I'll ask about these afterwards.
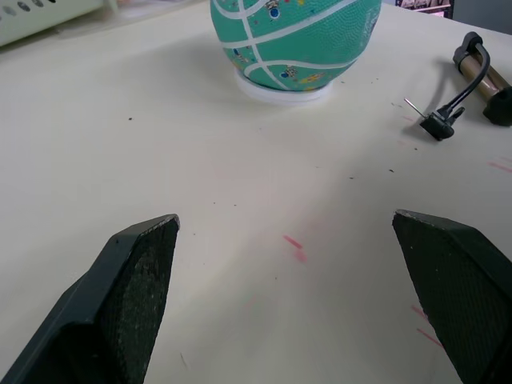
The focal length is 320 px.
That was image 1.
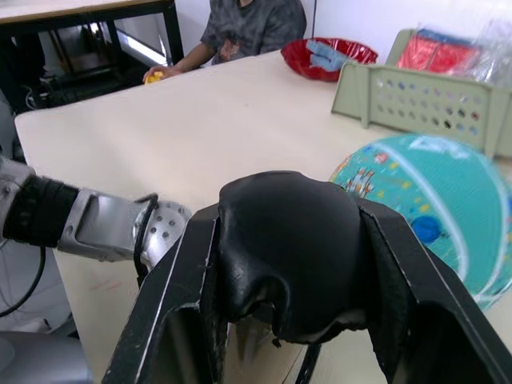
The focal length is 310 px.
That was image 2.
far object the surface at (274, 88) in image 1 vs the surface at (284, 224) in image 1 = The surface at (274, 88) in image 1.
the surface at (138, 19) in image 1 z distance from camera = 49.6 centimetres.
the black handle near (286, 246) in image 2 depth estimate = 6.4 centimetres.
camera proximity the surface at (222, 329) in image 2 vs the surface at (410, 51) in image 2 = The surface at (222, 329) in image 2.
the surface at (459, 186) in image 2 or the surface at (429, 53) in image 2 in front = The surface at (459, 186) in image 2.
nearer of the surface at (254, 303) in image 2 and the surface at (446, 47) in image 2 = The surface at (254, 303) in image 2.
